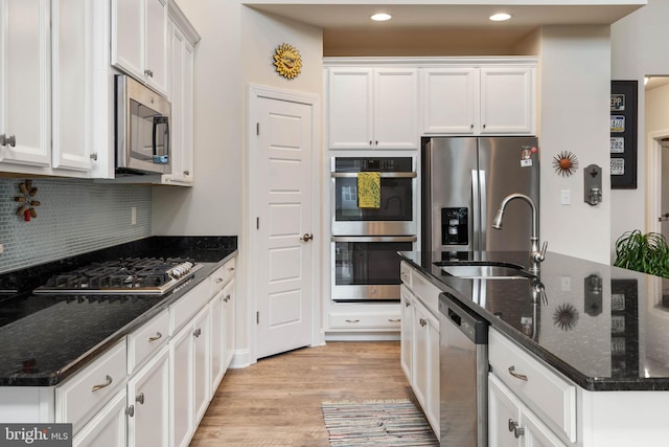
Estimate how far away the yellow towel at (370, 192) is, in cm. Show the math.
Endpoints: (368, 171), (368, 208)
Actual span ≈ 30.5 cm
Span in pixels = 208 - 171 = 37 px
Focal length ≈ 570 px
Distance from the camera = focal length * actual span / span in pixels = 570 * 30.5 / 37 = 469.9 cm
